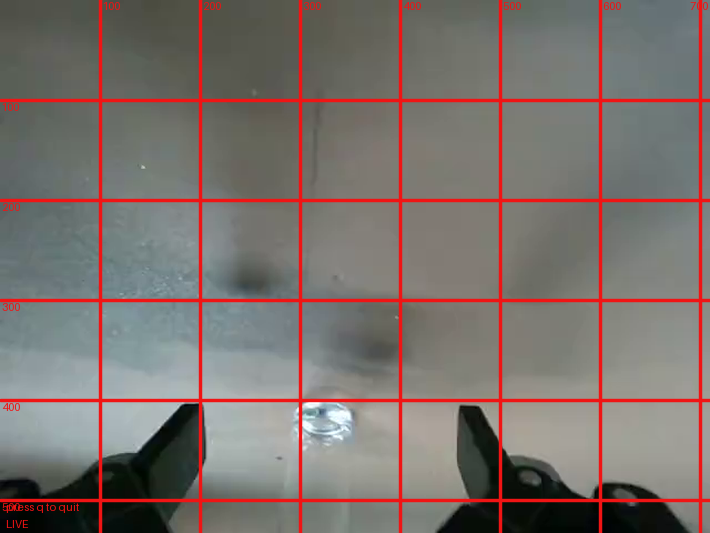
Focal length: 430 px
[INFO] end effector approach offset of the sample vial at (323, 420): 4cm
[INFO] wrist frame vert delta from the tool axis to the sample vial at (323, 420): Down 2cm
